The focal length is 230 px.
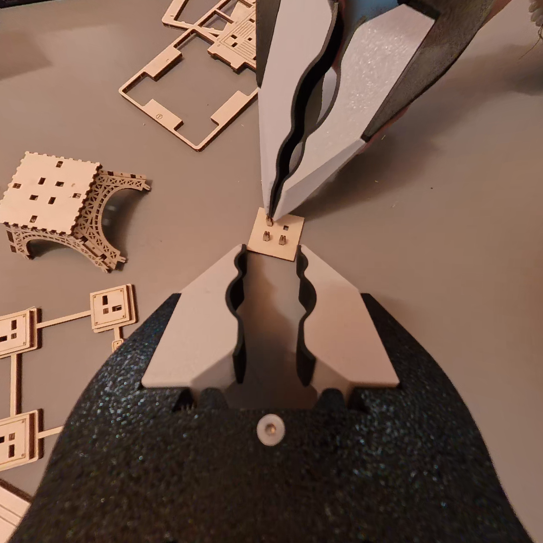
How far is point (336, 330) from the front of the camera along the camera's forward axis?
0.257ft

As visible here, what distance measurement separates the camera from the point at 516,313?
14.1cm

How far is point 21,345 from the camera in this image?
0.136m

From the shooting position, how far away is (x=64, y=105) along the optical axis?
0.614ft

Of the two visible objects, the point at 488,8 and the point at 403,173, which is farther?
the point at 403,173

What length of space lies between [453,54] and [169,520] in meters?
0.152

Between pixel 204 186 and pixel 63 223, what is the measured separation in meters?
0.084

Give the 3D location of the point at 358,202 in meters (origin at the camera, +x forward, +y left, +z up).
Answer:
(0.162, -0.062, 0.049)

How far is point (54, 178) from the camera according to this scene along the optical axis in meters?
0.135

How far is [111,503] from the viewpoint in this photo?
0.040 metres

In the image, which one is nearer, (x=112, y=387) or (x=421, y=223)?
(x=112, y=387)

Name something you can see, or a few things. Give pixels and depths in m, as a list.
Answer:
- small square wooden plate (290,245): 0.153 m

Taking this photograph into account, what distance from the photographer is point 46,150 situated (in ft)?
0.580

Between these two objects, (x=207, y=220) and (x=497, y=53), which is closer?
(x=207, y=220)

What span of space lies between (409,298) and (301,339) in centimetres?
10.3

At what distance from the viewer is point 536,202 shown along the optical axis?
0.159 metres

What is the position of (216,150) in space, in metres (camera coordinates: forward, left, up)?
(0.175, 0.041, 0.092)

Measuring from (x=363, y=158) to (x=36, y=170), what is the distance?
0.211m
